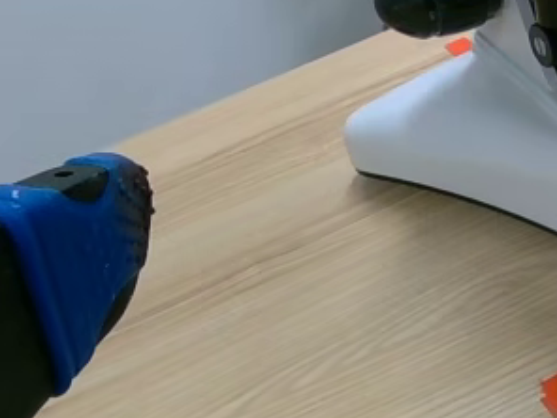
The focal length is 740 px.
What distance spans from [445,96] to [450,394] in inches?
6.87

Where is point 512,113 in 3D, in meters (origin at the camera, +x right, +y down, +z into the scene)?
(0.125, -0.051, 0.381)

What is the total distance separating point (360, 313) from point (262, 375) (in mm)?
60

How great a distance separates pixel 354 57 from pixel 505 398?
35.9 cm

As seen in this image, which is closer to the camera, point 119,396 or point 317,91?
point 119,396

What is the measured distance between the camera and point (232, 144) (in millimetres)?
570

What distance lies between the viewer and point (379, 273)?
1.356 ft

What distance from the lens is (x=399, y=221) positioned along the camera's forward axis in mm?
440

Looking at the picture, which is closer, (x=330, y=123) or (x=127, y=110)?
(x=330, y=123)

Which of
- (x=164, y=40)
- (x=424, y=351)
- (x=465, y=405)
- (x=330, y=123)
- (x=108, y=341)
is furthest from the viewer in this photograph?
(x=164, y=40)

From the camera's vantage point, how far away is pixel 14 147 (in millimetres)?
1380

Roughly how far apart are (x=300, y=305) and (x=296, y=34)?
1211 mm

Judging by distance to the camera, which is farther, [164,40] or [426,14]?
[164,40]

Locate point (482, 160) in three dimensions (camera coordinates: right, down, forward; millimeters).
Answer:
(109, -26, 384)

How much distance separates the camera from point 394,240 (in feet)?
1.408

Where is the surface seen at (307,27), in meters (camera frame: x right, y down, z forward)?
(0.064, -0.383, 1.559)

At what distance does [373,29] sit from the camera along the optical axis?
1.643m

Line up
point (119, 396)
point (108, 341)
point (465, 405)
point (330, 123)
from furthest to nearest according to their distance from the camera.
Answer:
point (330, 123), point (108, 341), point (119, 396), point (465, 405)

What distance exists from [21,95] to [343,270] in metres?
1.065

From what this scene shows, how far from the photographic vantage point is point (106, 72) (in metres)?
1.399

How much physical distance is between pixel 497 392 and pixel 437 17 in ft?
0.616

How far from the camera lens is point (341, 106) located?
0.560 meters

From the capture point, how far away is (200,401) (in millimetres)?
389
